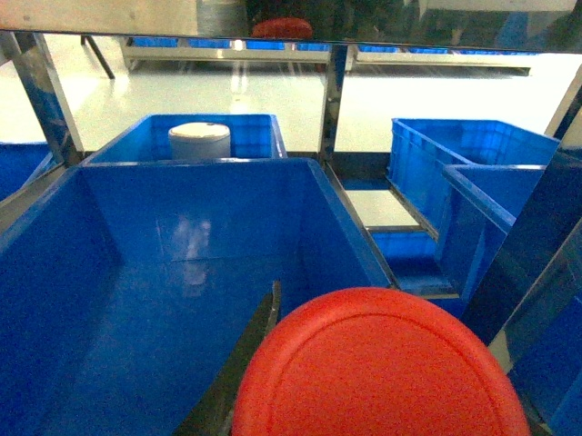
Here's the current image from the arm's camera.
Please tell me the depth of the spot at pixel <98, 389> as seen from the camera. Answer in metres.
Roughly 0.410 m
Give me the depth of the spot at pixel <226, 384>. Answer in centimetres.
Roughly 6.6 cm
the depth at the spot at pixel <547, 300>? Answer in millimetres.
Roughly 248 mm
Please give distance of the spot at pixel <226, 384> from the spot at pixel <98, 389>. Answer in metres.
Roughly 0.434 m
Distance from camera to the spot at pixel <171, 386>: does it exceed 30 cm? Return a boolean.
True
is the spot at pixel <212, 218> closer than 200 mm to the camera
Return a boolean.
False
